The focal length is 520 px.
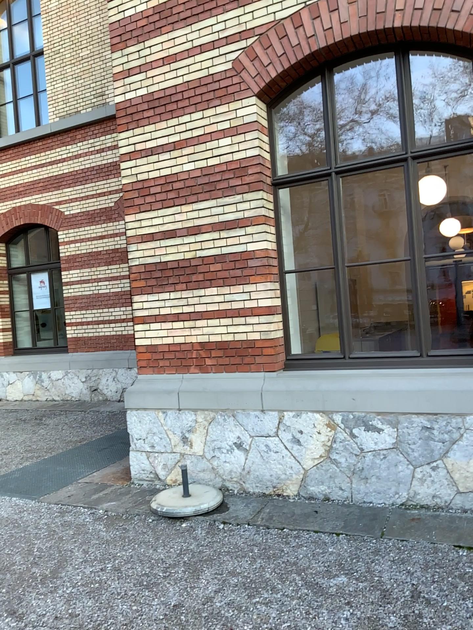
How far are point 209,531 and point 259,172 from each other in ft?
9.42

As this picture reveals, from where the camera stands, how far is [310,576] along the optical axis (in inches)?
118

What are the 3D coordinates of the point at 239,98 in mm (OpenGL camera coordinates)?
(30, 1804, -4477)

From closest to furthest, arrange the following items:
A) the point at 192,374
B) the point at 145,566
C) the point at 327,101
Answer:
the point at 145,566
the point at 327,101
the point at 192,374

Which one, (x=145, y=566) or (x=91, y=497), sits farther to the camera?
(x=91, y=497)

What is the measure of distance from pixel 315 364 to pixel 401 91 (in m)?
2.31

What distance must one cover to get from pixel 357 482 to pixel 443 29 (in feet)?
11.3

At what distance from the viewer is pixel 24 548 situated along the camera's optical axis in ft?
12.1

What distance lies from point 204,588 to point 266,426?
62.5 inches

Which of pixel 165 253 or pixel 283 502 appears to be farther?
pixel 165 253

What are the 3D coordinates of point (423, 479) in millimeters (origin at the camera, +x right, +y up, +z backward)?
(1389, -1268, -3842)

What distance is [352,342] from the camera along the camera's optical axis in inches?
180

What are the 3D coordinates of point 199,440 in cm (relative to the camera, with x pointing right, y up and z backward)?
(-32, -119, -468)

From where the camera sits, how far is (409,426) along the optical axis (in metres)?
3.89

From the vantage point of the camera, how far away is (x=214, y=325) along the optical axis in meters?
4.69

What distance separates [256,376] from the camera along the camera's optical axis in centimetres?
447

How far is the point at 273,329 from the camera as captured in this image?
4531mm

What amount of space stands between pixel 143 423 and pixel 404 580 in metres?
2.79

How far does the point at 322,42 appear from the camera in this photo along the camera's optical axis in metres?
4.14

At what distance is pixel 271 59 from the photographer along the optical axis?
434cm

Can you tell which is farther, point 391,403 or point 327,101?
point 327,101

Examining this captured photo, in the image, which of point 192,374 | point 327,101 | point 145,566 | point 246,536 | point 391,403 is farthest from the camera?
point 192,374

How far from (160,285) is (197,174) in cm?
108
